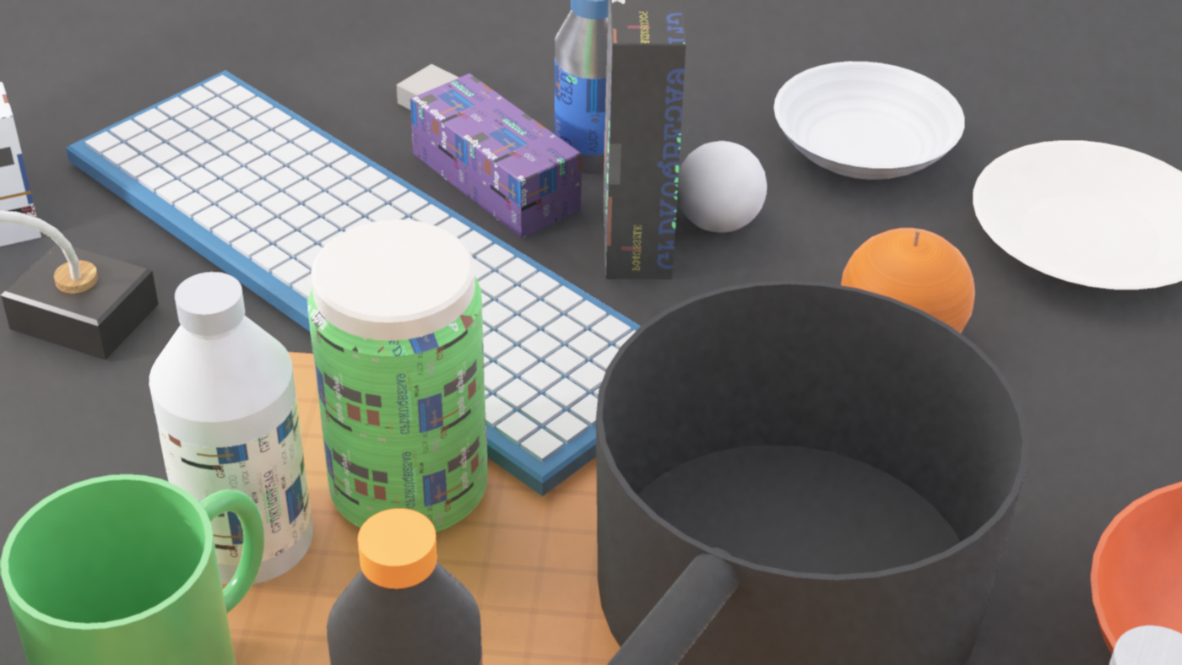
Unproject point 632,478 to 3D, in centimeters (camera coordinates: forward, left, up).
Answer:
(92.9, -2.2, -7.6)

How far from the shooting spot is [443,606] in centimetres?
70.6

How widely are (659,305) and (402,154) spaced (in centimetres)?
22.6

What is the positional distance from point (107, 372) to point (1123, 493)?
568mm

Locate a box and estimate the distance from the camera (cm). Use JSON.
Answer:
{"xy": [642, 136], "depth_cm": 101.9}

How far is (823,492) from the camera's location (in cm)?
94.6

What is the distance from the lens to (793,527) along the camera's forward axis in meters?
0.93

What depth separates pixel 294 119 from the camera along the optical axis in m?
1.18

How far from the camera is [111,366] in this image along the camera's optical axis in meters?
1.02

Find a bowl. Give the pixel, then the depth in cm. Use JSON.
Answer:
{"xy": [869, 119], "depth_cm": 121.7}

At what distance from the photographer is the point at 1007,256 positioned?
3.646 ft

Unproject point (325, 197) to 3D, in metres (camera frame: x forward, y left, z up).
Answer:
(1.114, 0.166, 0.084)

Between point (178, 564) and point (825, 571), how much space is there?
1.049ft

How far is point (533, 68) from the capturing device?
1265mm

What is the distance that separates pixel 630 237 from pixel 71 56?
46.2 cm

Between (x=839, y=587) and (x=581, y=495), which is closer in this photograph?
(x=839, y=587)

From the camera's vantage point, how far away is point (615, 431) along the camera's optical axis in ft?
2.89

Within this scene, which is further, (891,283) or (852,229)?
(852,229)
